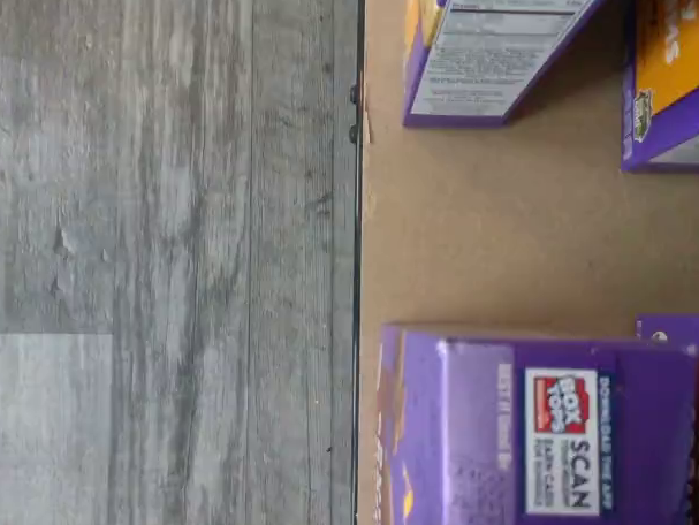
<question>which one closer to camera, the spot at (14, 56) or the spot at (583, 417)?</question>
<answer>The spot at (583, 417).</answer>
<question>the camera and the spot at (480, 21) more than 90 mm apart? Write 1 for yes and 0 for no.</question>
<answer>1</answer>
<question>The spot at (251, 159) and the spot at (638, 390): which of them is farther from the lens?</question>
<answer>The farther one is the spot at (251, 159).</answer>
<question>What depth would a depth sensor at the camera report for the spot at (686, 412)?</question>
<answer>Its depth is about 123 mm.</answer>
<question>Estimate the camera's range to the spot at (20, 40).</question>
<answer>The camera is 406 mm from the spot at (20, 40).</answer>
